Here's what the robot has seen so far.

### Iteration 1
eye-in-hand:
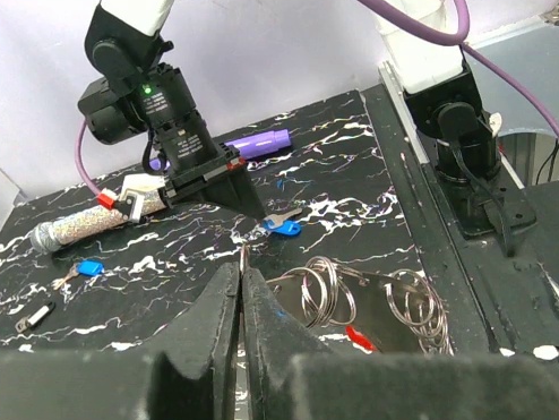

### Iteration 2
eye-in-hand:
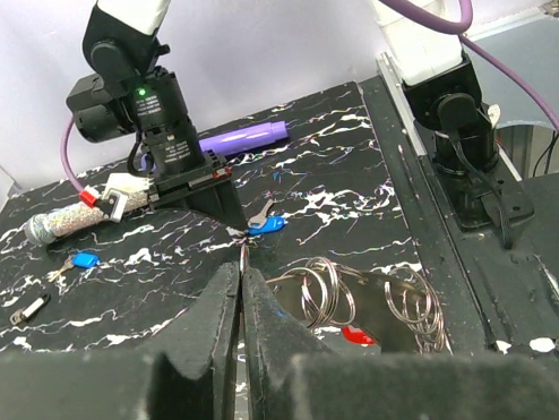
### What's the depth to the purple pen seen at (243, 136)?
66.9 cm

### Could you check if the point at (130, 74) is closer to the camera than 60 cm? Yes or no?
yes

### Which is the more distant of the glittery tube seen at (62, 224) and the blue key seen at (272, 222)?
the glittery tube

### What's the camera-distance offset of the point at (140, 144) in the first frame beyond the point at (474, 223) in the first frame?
32.5 cm

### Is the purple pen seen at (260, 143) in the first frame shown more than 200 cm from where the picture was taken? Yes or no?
no

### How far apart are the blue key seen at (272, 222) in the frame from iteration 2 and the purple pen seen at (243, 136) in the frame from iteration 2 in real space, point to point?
17.1 cm

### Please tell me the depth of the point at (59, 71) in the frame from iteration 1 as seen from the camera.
70.0 cm

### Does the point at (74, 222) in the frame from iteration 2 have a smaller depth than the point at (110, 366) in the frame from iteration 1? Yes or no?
no

